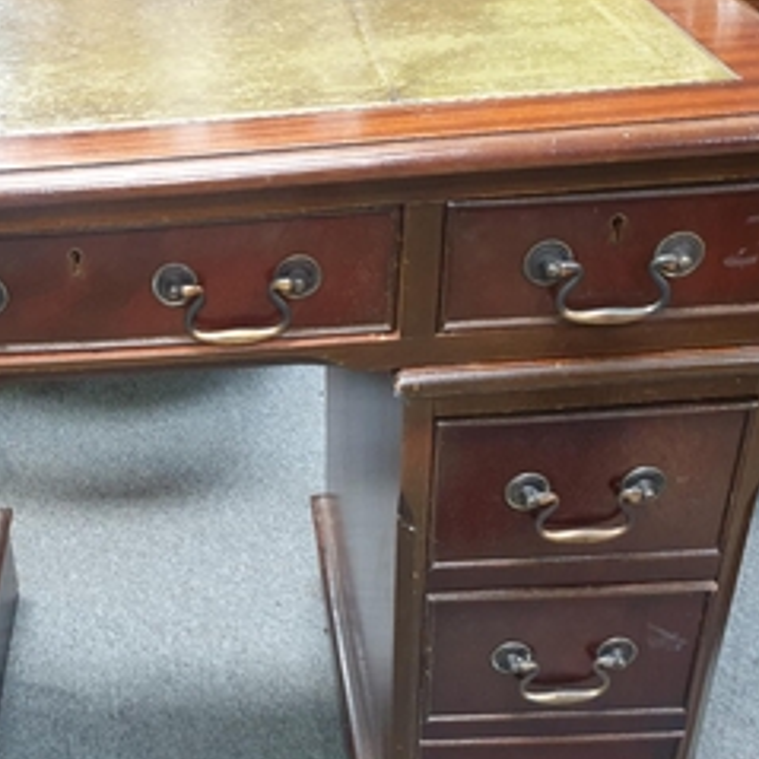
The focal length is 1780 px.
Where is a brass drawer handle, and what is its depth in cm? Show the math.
Location: (573, 271)
Edges: (528, 281), (700, 261)
Span in pixels = √((700 - 528)² + (281 - 261)²) = 173 px
True span ≈ 12.2 cm
Depth = focal length × true span / span in pixels = 1780 × 12.2 / 173 = 125.5 cm
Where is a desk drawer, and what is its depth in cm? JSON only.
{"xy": [84, 287], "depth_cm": 128.4}
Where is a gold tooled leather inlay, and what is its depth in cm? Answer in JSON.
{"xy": [103, 49], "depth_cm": 140.2}
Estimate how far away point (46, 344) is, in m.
1.309
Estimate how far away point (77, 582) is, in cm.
215.3
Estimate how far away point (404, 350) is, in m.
1.304
